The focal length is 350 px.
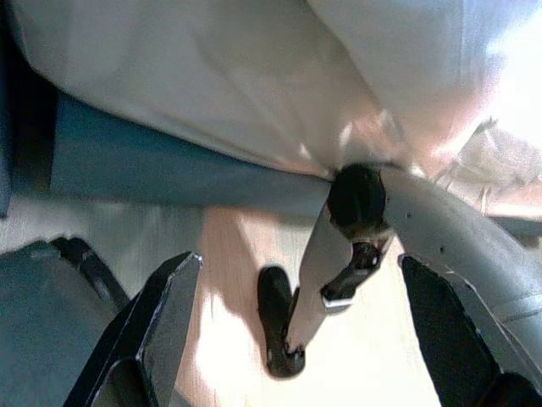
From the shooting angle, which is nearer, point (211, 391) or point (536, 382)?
point (536, 382)

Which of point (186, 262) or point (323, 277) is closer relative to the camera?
point (186, 262)

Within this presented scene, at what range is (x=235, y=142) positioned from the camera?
0.340 meters

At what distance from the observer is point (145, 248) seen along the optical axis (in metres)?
0.566

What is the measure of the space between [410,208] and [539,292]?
0.129 meters

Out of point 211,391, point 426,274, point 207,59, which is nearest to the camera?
point 426,274

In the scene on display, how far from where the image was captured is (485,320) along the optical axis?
0.075 m

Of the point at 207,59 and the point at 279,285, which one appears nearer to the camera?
the point at 207,59

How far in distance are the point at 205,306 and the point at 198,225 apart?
14.2cm

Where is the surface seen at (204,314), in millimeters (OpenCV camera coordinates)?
(-111, 188, 582)

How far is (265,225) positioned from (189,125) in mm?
406

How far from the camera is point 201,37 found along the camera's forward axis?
213mm

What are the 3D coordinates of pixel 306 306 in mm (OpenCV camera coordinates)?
(57, 161, 536)

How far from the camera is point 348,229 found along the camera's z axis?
0.404m

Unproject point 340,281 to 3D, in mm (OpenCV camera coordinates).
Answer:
(90, 101, 442)

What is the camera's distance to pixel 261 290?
64.2 cm

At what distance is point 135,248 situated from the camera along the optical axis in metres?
0.559

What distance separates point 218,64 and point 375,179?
215 millimetres

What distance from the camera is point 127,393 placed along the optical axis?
6.9cm

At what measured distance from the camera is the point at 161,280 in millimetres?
87

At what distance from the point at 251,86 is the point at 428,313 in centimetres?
20.5

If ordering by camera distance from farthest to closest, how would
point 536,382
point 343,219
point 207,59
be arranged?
point 343,219 → point 207,59 → point 536,382
